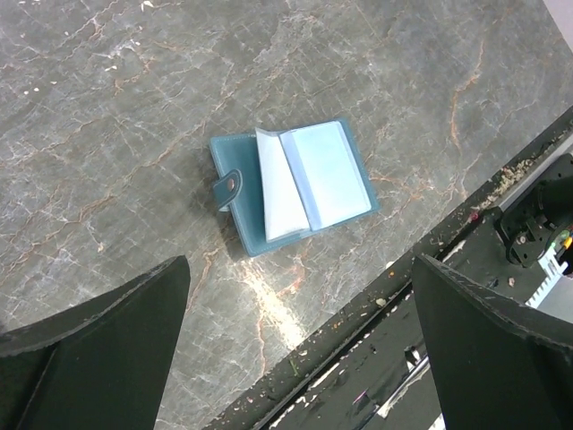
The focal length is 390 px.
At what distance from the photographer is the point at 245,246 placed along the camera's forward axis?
1.032ft

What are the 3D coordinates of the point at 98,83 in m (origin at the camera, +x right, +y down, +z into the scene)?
(-0.153, -0.107, 0.324)

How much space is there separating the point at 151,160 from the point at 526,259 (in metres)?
0.43

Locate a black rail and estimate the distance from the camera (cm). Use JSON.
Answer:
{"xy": [385, 358], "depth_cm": 36.9}

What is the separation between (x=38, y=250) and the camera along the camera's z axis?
0.937 ft

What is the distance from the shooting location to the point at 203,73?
0.36 metres

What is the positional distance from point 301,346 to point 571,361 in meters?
0.30

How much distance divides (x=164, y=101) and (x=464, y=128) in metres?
0.35

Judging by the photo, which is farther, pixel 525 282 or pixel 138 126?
pixel 525 282

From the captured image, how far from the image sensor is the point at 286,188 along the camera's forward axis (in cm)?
34.4

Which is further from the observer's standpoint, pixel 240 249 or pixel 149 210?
pixel 240 249

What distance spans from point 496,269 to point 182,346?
35.8 centimetres

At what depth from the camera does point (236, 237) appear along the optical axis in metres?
0.34

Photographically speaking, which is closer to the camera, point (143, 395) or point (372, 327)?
point (143, 395)

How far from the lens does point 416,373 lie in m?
0.38

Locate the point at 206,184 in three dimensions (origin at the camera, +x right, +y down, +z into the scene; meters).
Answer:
(-0.069, -0.026, 0.339)

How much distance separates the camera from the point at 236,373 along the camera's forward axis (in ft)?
1.05

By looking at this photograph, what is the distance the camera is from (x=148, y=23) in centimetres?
34.8
